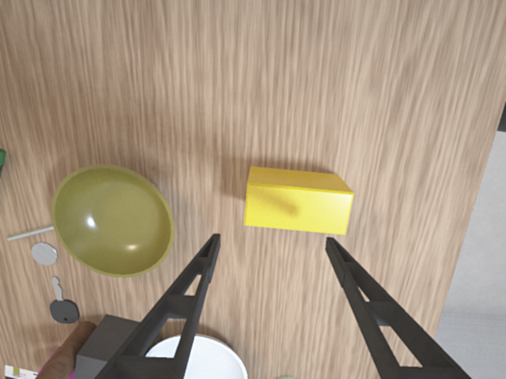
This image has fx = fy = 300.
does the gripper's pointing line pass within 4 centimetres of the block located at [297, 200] Yep.
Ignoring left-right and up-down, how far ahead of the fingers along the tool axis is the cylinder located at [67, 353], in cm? 4.9
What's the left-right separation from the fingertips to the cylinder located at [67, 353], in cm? 17.8 left
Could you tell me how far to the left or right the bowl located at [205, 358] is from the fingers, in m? 0.063 left
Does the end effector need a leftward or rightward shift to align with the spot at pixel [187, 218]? left
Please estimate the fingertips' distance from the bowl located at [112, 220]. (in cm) 16.0
